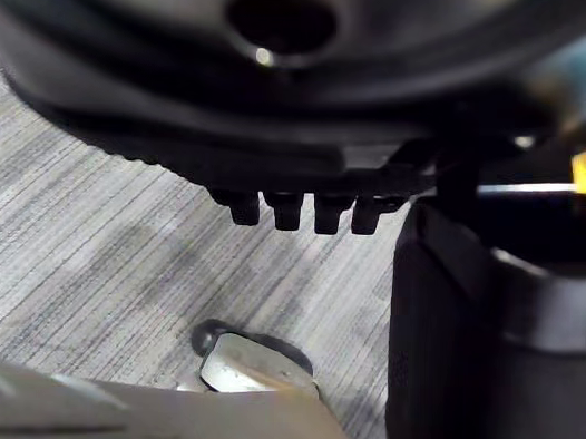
**So how far away from us is the point at (458,84) in this picture?
Options: 18.4 cm | 4.6 cm | 36.8 cm | 9.2 cm**
4.6 cm

**What depth would a depth sensor at the camera report for the point at (554,118)?
Options: 8.6 cm | 15.7 cm | 4.7 cm**
4.7 cm

**Would you say the point at (160,314) lies more than 40 cm from where the camera is?
Options: Yes | No**
Yes

**Please report the distance between the lens and the point at (82,417).
Options: 21.0 cm | 11.8 cm**
11.8 cm

**Report the depth value at the point at (400,418).
Options: 6.0 cm | 4.0 cm | 9.0 cm**
6.0 cm

**what is distance between the point at (458,84) and the point at (160,314)
Options: 104.7 cm | 58.5 cm**
58.5 cm

